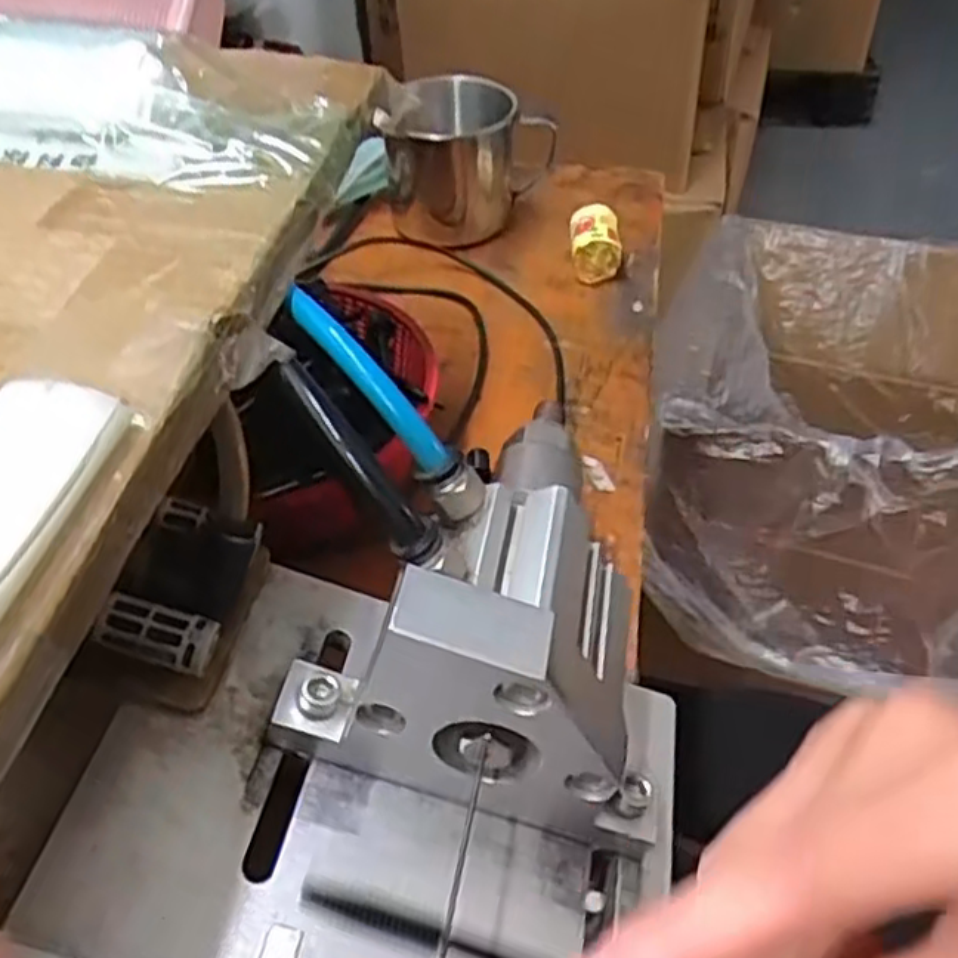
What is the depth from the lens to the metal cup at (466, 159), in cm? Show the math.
Edges: (375, 124), (558, 125)
Actual span across the line of sight ≈ 10.1 cm
Span in pixels = √((558 − 375)² + (125 − 124)²) = 183 px
Focal length ≈ 920 px
Depth = focal length × actual span / span in pixels = 920 × 10.1 / 183 = 50.8 cm
